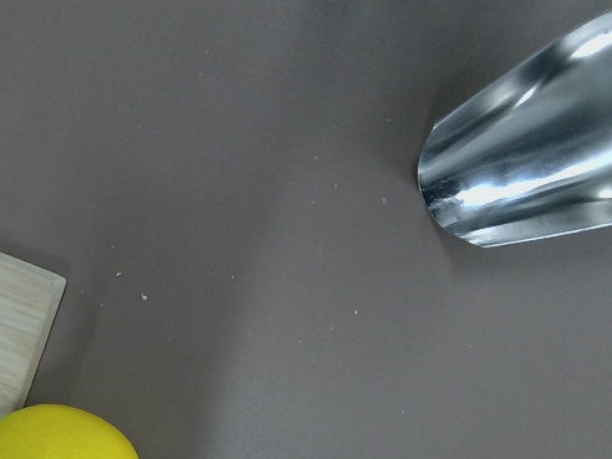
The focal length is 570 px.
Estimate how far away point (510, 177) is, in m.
0.30
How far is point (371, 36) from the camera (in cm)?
30.8
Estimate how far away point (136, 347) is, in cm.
32.6
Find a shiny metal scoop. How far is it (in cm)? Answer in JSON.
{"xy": [540, 158], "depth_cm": 29.2}
